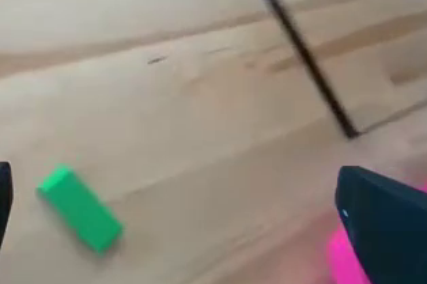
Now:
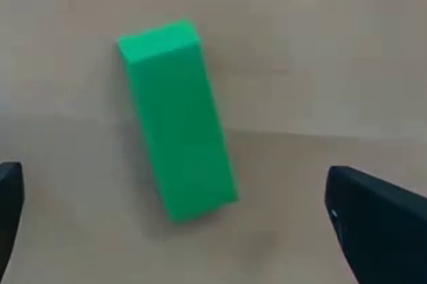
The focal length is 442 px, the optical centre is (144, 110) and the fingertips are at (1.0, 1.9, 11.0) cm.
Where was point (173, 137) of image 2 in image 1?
[79, 213]
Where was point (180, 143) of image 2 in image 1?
[83, 214]
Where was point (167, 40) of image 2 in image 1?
[58, 175]
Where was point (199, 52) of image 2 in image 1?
[74, 173]
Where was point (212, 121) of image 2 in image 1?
[94, 200]
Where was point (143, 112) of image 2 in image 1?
[61, 208]
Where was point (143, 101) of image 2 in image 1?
[58, 203]
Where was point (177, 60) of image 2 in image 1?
[66, 180]
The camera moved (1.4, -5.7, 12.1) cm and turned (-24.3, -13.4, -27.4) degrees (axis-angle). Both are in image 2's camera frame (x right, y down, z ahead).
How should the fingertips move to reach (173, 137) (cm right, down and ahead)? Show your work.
Same point in image 1: (79, 213)
Lens distortion: small
Corrected for the turn = (79, 213) rotated by (24.3, 13.4, 27.4) degrees = (186, 12)
Parallax in y = 12 - 137 = -125 px
Pixels from centre = 12 - 110 = -98 px
Depth = (focal length * move down - pixels from centre * move ahead) / parallax = (442 * (-5.7) - (-98) * 12.1) / (-125) = (-2519.4 - (-1185.8)) / (-125) = -1333.6 / (-125) = 10.7 cm
Right of the camera = (x - centre x) * depth / focal length = (173 - 144) * 10.7 / 442 = 0.7 cm
Down from the camera = (y - centre y) * depth / focal length = (137 - 110) * 10.7 / 442 = 0.7 cm
Offset = (right, down, depth) - fingertips = (0.7, 0.7, 10.7) - (1.0, 1.9, 11.0) = (-0.3, -1.2, -0.3) cm
Would the fingertips close on that exact spot? maybe
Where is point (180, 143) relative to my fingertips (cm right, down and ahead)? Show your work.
Same point in image 1: (83, 214)
Lens distortion: small
Corrected for the turn = (83, 214) rotated by (24.3, 13.4, 27.4) degrees = (189, 15)
Parallax in y = 15 - 143 = -128 px
Pixels from centre = 15 - 110 = -95 px
Depth = (focal length * move down - pixels from centre * move ahead) / parallax = (442 * (-5.7) - (-95) * 12.1) / (-128) = (-2519.4 - (-1149.5)) / (-128) = -1369.9 / (-128) = 10.7 cm
Right of the camera = (x - centre x) * depth / focal length = (180 - 144) * 10.7 / 442 = 0.9 cm
Down from the camera = (y - centre y) * depth / focal length = (143 - 110) * 10.7 / 442 = 0.8 cm
Offset = (right, down, depth) - fingertips = (0.9, 0.8, 10.7) - (1.0, 1.9, 11.0) = (-0.1, -1.1, -0.3) cm
Would the fingertips close on that exact spot? maybe
